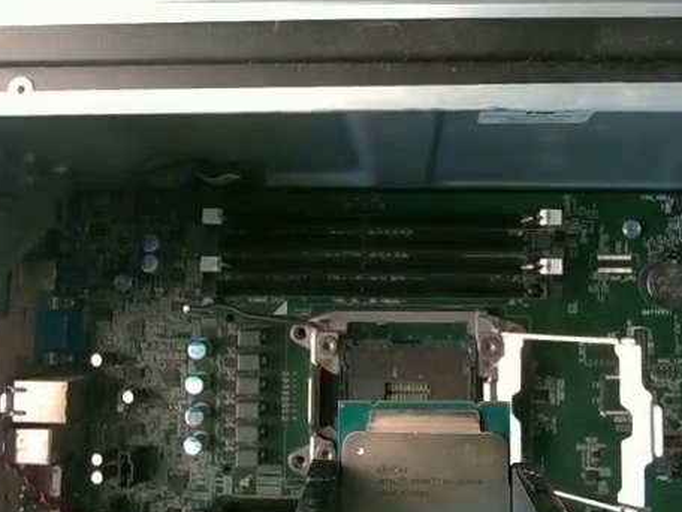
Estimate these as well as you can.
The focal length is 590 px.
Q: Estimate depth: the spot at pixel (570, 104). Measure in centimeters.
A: 11.2 cm
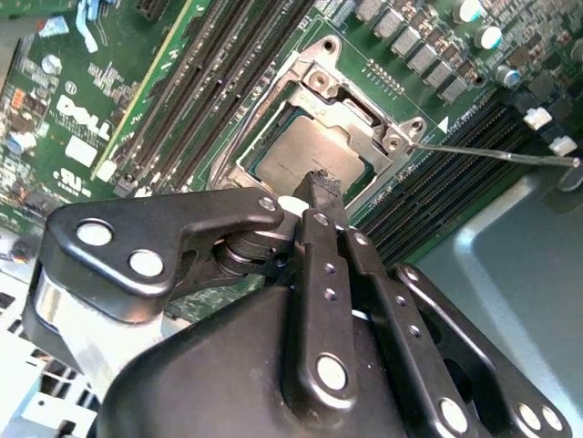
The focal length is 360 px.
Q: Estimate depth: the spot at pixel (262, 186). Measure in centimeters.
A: 18.3 cm
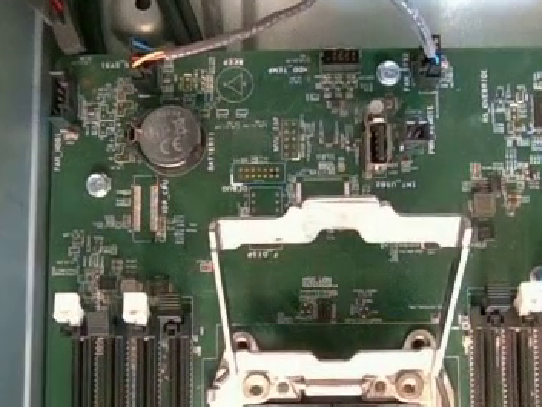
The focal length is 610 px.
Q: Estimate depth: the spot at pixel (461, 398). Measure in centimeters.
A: 18.1 cm
